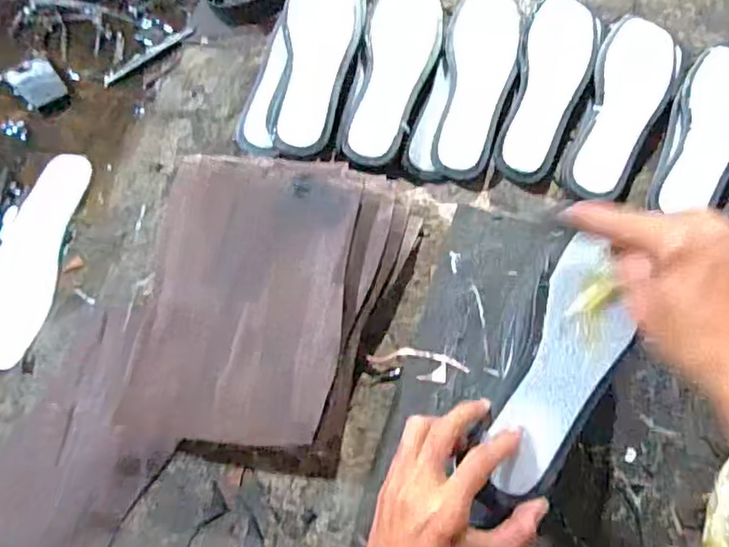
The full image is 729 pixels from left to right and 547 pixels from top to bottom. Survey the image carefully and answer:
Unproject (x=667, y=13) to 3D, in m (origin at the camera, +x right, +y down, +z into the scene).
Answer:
(0.383, -0.327, 0.664)

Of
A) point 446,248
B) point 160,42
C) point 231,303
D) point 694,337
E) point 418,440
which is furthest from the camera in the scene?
point 160,42

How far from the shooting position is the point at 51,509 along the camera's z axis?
58.2 cm

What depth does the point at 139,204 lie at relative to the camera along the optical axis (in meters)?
0.68

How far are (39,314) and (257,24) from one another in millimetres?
412

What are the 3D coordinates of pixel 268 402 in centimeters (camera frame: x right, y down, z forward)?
(-8.1, 10.9, 52.8)

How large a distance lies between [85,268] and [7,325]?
95mm

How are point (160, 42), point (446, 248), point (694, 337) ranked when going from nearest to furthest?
point (694, 337) < point (446, 248) < point (160, 42)

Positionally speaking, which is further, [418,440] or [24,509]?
[24,509]

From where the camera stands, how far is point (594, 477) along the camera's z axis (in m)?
0.53

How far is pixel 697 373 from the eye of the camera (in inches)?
12.03

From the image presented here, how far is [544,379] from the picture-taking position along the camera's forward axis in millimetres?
425

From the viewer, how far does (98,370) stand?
0.62m

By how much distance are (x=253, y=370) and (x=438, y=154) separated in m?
0.29

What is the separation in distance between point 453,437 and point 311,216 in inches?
10.18

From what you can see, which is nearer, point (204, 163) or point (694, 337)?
point (694, 337)

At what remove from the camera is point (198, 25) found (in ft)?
2.45

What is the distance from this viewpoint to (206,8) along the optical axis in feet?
2.45

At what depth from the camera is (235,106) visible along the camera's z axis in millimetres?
674

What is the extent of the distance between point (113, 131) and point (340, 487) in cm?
49.8

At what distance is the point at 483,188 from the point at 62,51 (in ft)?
1.88

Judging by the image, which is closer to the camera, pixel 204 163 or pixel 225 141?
pixel 204 163

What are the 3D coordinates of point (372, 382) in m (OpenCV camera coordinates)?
(0.010, 0.106, 0.587)
